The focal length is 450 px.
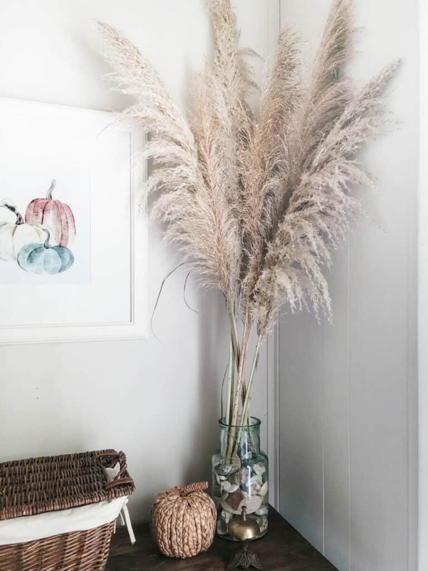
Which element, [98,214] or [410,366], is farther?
[98,214]

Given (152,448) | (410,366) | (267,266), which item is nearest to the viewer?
(410,366)

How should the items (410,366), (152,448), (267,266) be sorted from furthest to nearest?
(152,448) > (267,266) > (410,366)

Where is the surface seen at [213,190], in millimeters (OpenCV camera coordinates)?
(-2, -237, 1115)

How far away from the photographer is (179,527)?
1059 mm

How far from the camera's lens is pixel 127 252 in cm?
125

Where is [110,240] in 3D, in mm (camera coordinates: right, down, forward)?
(-285, -125, 1229)

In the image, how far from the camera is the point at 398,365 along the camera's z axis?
0.93 meters

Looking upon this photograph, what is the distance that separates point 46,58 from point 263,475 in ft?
4.00

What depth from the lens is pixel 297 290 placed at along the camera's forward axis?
1.00m

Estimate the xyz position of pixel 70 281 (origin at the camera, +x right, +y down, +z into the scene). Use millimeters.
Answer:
(-380, -10, 1185)

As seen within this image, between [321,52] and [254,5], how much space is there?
491mm

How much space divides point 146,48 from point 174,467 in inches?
47.1

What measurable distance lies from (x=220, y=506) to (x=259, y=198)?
2.61ft

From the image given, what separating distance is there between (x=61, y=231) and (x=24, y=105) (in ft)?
1.06

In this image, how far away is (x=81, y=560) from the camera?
0.92 m

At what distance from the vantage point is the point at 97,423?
4.00 ft

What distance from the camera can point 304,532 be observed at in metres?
1.25

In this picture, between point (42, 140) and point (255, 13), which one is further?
point (255, 13)

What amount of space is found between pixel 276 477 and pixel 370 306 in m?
0.69

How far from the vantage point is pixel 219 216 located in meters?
1.12

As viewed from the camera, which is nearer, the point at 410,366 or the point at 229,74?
the point at 410,366

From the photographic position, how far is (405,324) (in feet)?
2.99
